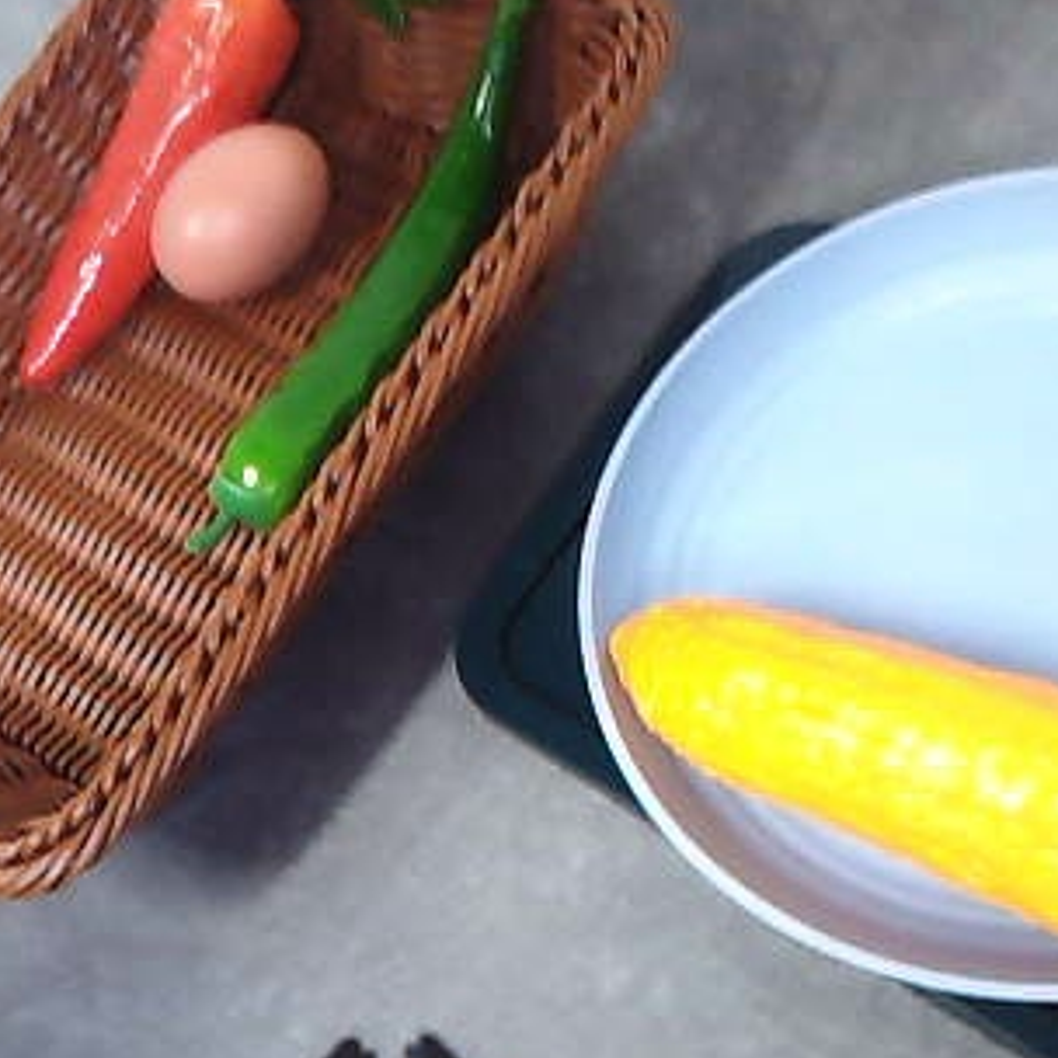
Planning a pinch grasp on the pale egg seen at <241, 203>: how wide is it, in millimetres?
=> 42 mm
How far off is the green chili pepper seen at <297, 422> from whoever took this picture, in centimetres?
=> 41.7 cm
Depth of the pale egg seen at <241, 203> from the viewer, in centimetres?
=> 45.4 cm
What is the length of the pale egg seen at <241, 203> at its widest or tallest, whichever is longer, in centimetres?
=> 5.9 cm
